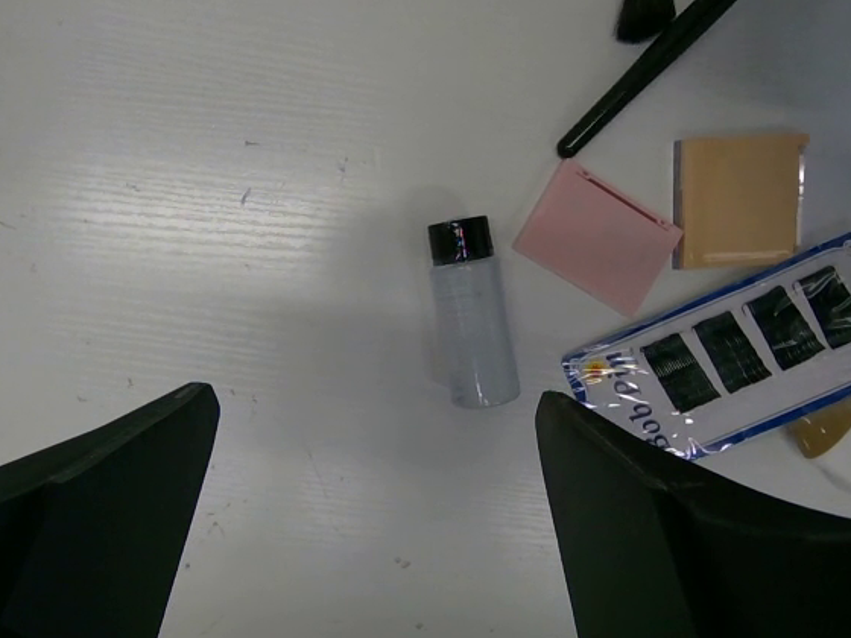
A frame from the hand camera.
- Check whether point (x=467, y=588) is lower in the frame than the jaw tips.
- Yes
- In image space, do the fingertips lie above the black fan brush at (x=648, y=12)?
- No
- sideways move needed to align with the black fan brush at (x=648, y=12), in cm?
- Right by 12.7 cm
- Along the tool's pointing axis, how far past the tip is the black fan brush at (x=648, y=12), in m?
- Approx. 0.224 m
